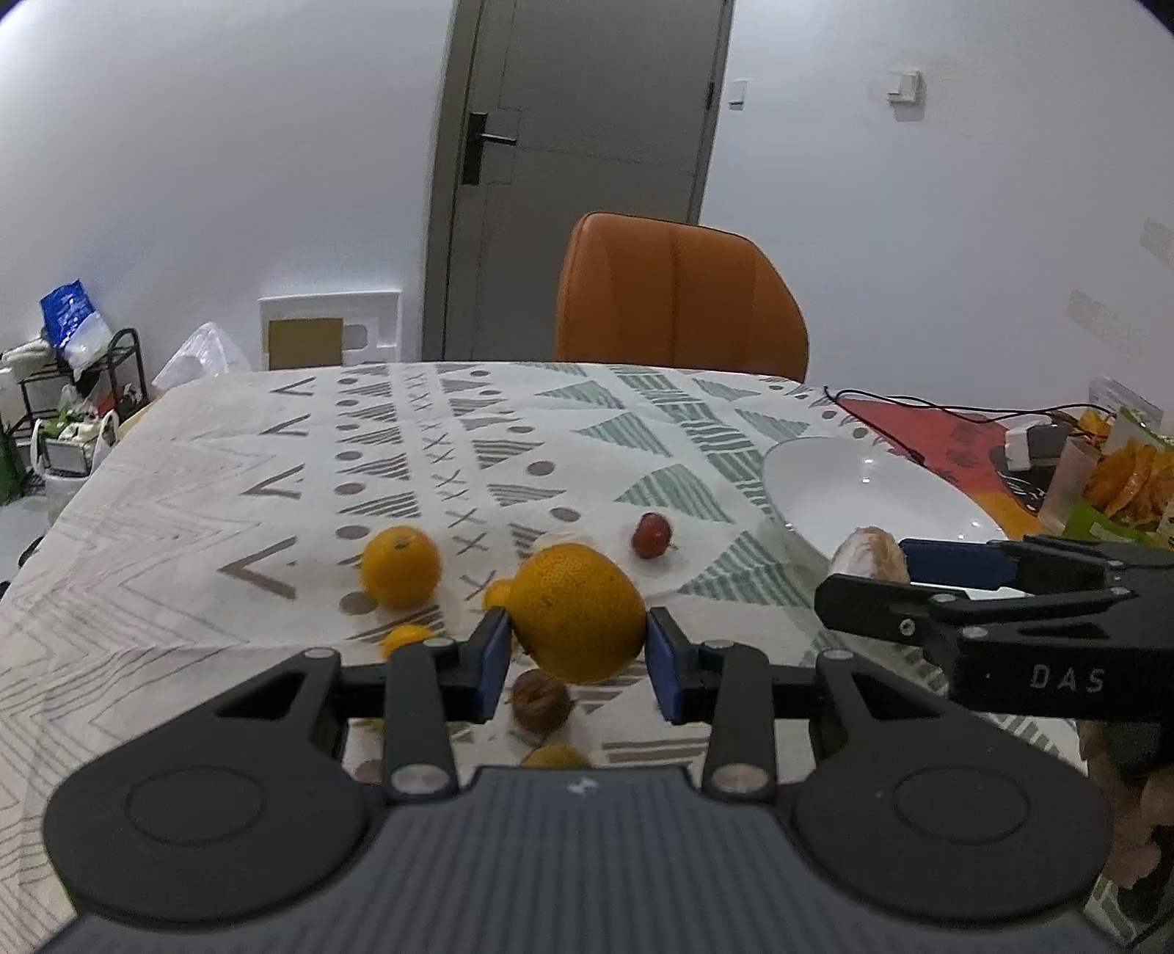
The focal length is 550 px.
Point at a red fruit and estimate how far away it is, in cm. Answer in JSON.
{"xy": [651, 534], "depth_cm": 29.8}
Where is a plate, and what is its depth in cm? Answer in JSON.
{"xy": [844, 478], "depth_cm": 38.8}
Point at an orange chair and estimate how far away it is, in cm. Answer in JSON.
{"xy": [679, 294], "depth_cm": 84.9}
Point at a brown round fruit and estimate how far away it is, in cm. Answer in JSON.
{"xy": [540, 701], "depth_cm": 19.4}
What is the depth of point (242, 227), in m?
1.262
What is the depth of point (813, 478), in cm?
37.7
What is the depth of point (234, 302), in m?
1.369
